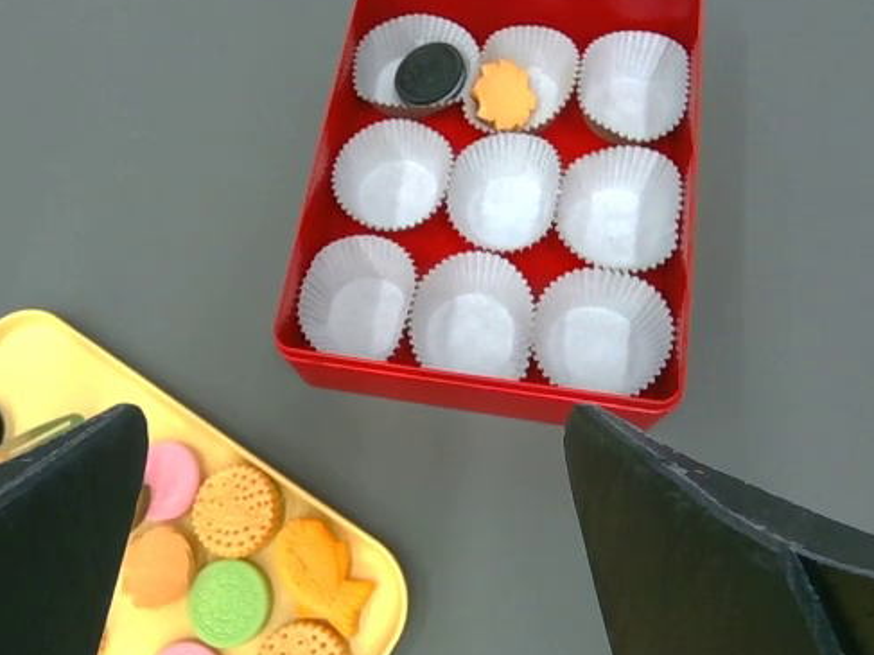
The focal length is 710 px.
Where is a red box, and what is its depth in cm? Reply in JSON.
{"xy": [481, 384], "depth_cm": 33.9}
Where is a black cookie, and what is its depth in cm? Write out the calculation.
Pixel: (429, 70)
Edge pixels: (395, 73), (465, 73)
Size in the image = 465 - 395 = 70 px
True size ≈ 4.5 cm
Depth = focal length · true size / size in the image = 710 · 4.5 / 70 = 45.6 cm
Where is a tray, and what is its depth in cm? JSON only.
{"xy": [383, 589], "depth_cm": 35.9}
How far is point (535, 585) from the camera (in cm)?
35.3
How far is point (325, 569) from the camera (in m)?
0.35
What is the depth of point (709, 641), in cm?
8.7
